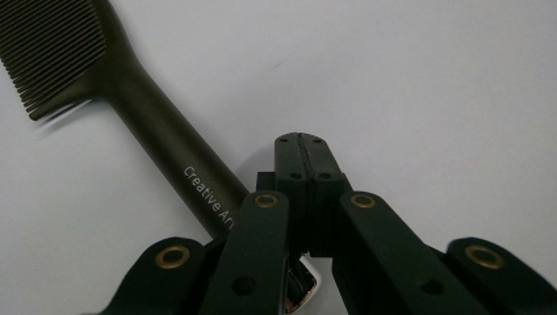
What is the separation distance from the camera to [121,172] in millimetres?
109

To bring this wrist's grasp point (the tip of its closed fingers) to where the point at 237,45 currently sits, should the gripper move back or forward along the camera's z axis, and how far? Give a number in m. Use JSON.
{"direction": "forward", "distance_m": 0.020}

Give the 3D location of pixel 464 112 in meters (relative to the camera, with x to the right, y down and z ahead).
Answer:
(0.083, -0.020, 0.126)

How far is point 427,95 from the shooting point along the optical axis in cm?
12.8

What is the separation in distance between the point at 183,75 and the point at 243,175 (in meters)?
0.053

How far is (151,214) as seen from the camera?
0.343 feet

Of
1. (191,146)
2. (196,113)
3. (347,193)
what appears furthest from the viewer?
(196,113)

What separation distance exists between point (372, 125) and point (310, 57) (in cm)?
4.2

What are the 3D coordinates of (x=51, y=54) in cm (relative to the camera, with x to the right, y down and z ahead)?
(-9.3, -4.3, 11.7)

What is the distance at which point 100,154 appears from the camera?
0.364 feet

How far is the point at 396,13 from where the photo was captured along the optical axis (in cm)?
14.3

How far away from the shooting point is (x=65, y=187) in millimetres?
106

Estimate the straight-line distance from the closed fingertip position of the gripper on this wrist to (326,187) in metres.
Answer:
0.036

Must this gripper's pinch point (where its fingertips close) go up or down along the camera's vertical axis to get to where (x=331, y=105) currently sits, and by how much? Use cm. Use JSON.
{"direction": "up", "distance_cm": 2.5}

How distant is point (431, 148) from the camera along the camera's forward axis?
11.9 cm

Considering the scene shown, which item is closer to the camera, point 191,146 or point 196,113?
point 191,146

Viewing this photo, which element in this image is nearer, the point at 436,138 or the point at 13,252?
the point at 13,252

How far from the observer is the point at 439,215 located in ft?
0.362

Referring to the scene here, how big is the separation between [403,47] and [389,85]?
0.078 ft

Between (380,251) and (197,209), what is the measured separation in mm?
55

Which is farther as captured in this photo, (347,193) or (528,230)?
(528,230)

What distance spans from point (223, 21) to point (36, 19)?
0.076 m

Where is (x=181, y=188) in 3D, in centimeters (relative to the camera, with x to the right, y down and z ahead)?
(-3.1, 1.0, 9.1)

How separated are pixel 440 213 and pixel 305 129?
2.46 inches

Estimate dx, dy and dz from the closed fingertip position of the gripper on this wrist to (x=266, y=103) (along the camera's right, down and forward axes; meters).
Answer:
(-0.015, -0.025, 0.011)

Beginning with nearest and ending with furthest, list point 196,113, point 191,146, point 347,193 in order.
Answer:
point 347,193, point 191,146, point 196,113

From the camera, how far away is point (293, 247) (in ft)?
0.261
